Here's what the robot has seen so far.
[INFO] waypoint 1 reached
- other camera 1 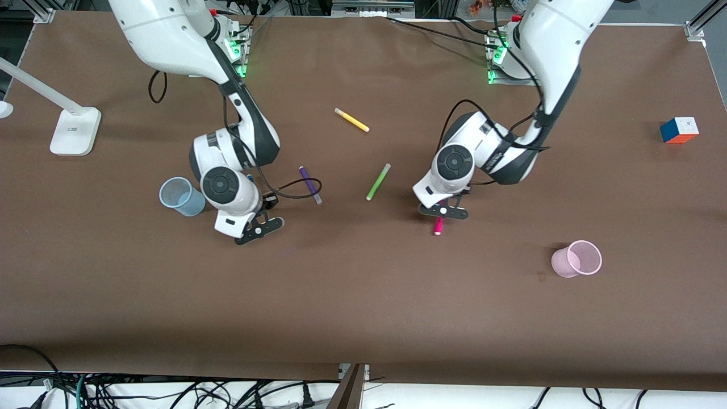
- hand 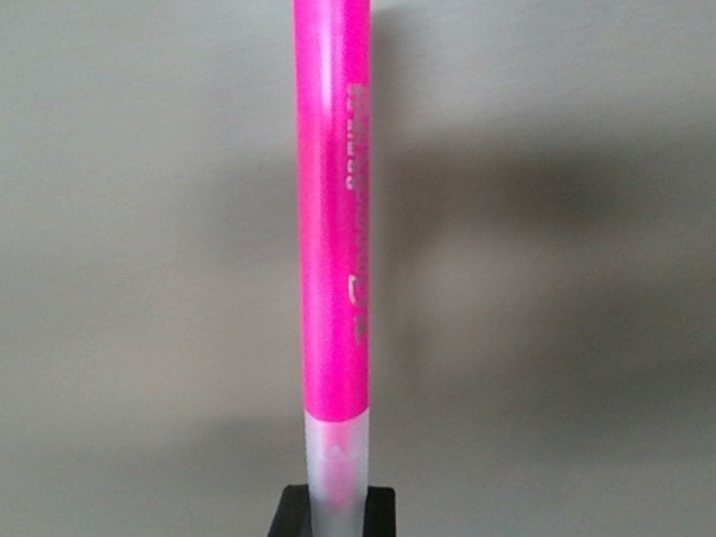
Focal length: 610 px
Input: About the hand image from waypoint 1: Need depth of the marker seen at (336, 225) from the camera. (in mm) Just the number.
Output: 124
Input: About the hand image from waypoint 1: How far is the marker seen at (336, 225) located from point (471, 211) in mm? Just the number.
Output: 63
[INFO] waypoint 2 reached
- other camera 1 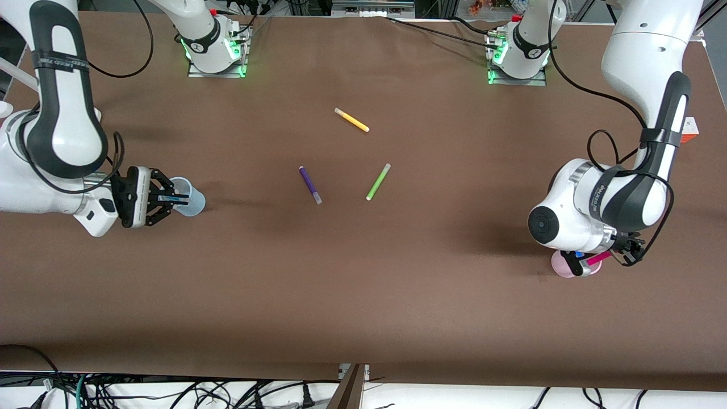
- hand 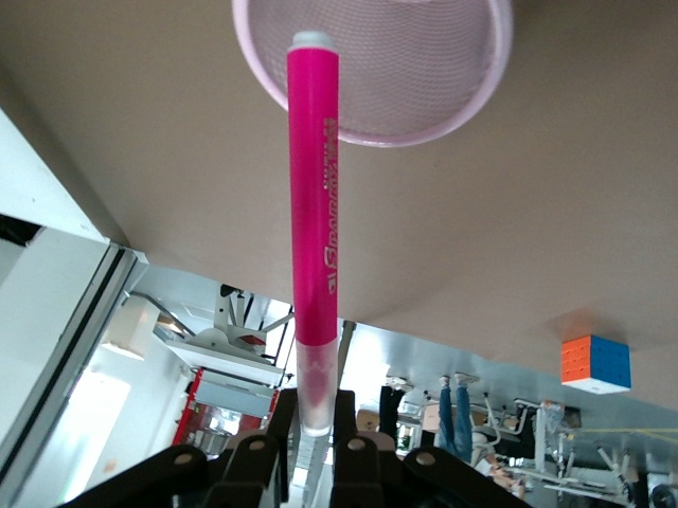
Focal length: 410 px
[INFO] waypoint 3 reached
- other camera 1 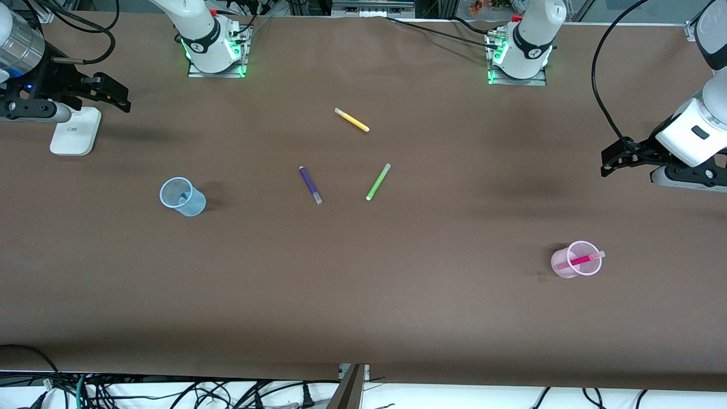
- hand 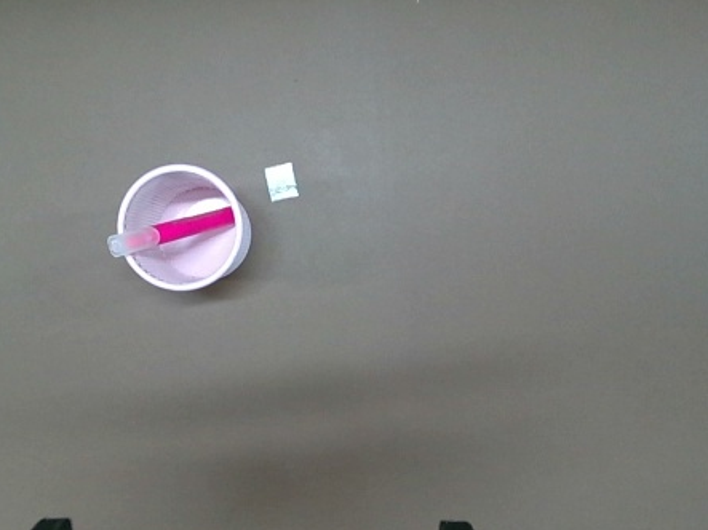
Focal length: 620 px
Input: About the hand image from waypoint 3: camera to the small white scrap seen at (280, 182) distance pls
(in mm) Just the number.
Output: 531
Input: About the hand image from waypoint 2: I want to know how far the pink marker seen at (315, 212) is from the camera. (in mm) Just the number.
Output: 118
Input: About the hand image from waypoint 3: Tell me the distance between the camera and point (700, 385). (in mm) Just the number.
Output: 571
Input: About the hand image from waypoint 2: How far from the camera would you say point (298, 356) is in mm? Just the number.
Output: 138
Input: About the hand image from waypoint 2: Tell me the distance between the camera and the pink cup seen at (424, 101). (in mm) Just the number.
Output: 178
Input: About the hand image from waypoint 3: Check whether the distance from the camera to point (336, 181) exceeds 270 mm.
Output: Yes
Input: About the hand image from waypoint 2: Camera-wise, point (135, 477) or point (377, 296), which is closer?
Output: point (135, 477)
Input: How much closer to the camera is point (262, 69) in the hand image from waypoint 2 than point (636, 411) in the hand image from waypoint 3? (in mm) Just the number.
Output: 417
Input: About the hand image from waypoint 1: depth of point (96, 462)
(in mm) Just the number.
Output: 223
